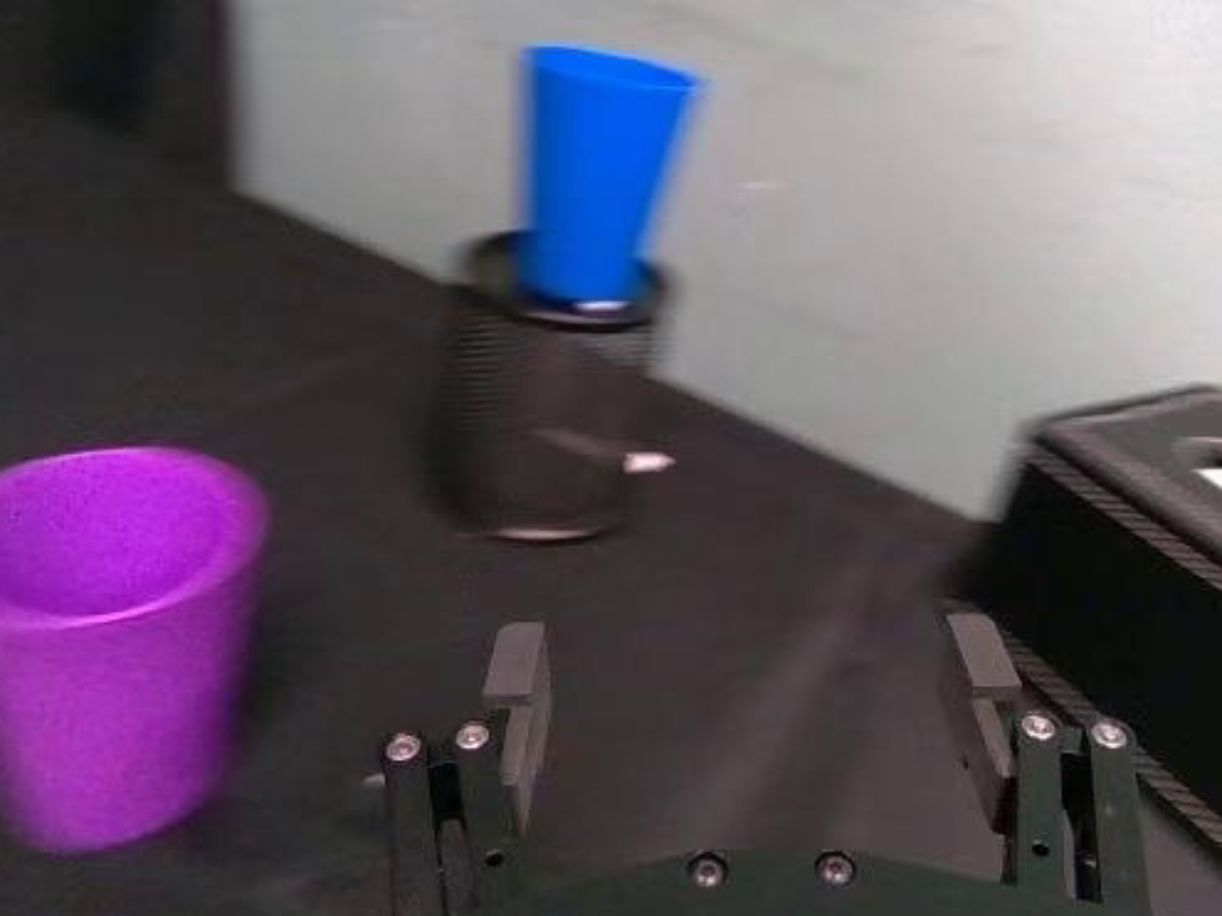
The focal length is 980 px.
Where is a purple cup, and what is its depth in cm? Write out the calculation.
Location: (80, 583)
Endpoints: (51, 457), (194, 805)
Apparent size = sqrt((194 - 51)^2 + (805 - 457)^2) = 376 px
True size: about 9.5 cm
Distance from the camera = focal length * true size / apparent size = 980 * 9.5 / 376 = 24.8 cm
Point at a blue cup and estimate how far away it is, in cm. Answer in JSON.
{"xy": [608, 112], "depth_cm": 32.1}
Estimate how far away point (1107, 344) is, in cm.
65.8
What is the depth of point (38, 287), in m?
0.479
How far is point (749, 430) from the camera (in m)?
0.491
